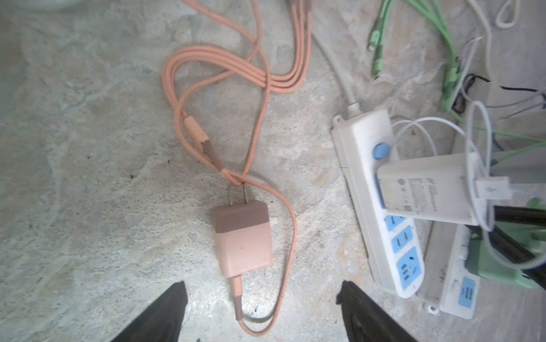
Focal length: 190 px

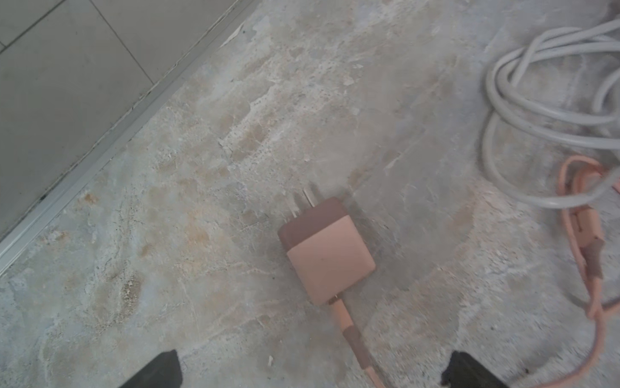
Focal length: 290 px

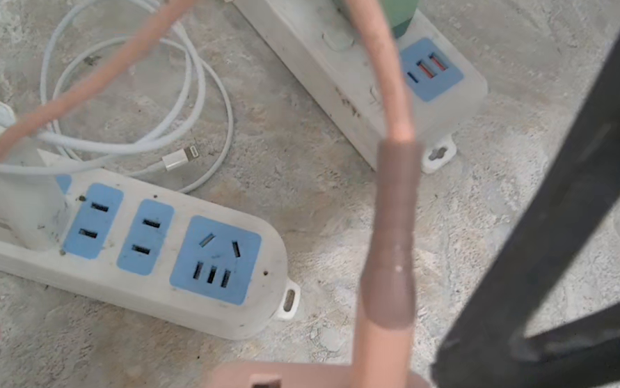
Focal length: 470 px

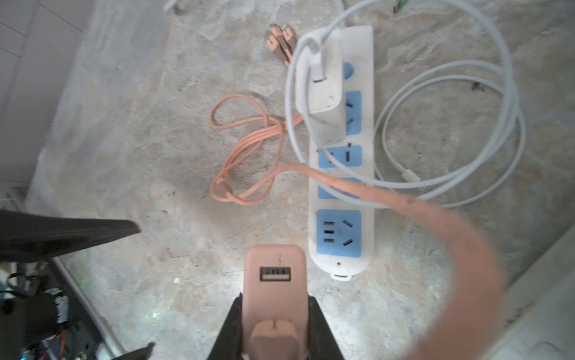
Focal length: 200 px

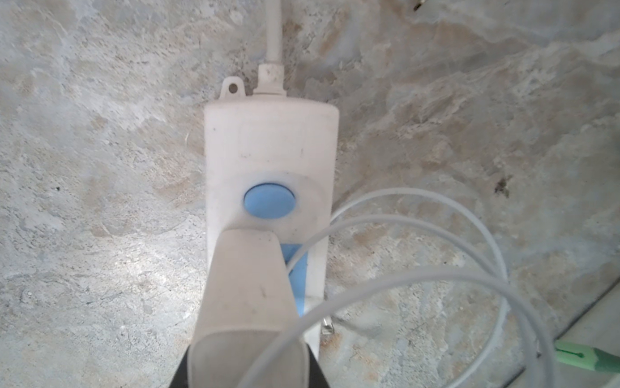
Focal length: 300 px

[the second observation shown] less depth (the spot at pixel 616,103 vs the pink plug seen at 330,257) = The pink plug seen at 330,257
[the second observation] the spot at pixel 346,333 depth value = 15 cm
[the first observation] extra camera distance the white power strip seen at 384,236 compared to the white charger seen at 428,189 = 5 cm
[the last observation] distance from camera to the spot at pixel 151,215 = 14 cm
